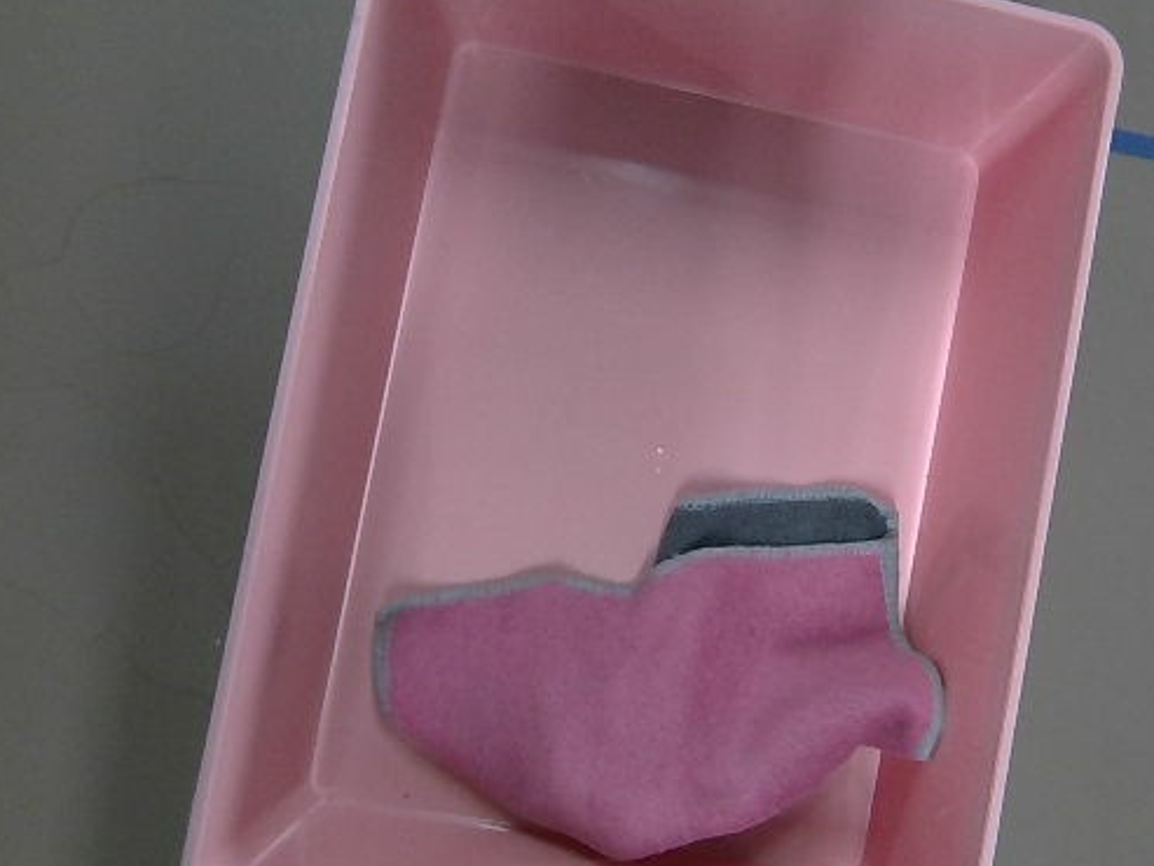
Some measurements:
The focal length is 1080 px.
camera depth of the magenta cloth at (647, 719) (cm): 40.2
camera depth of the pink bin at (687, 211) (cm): 44.4
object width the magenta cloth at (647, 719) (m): 0.099
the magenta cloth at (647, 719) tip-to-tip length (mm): 199
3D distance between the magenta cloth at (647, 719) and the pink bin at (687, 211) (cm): 20.4
